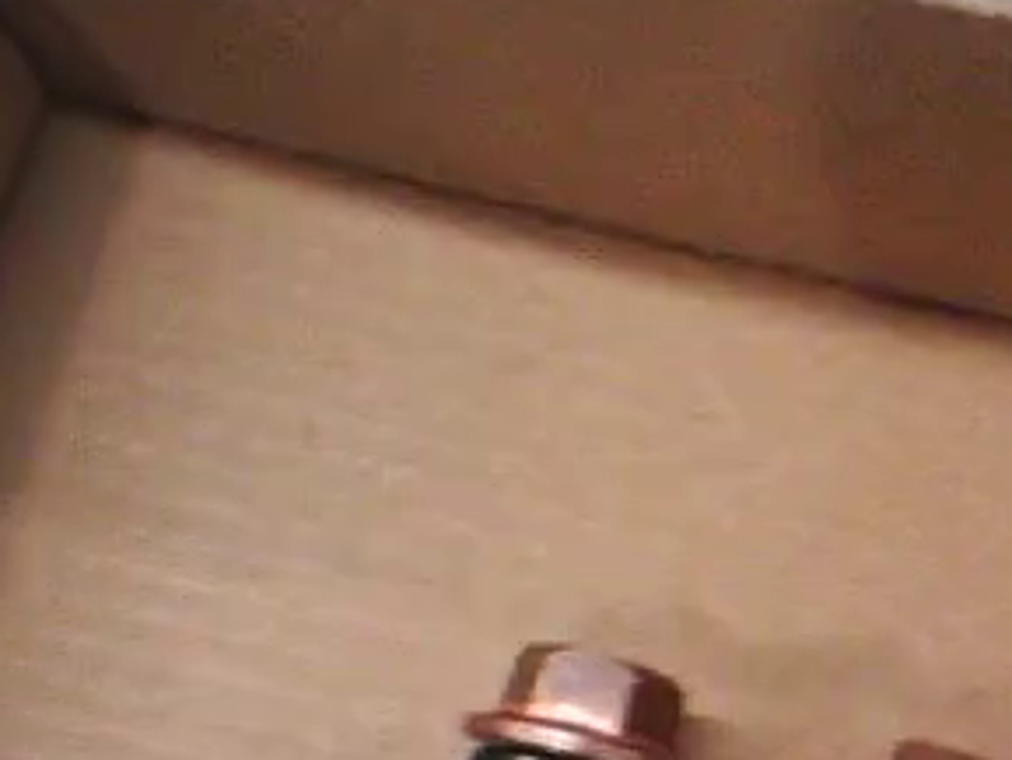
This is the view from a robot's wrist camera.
- If the left half of the photo were blacked out, could you still see the part of the box at (131, 288)?
= no
- Suppose a fan blew on the box at (131, 288) from the side that faces away from the centre of the picture. Which way would it get pushed, left or right?
= right
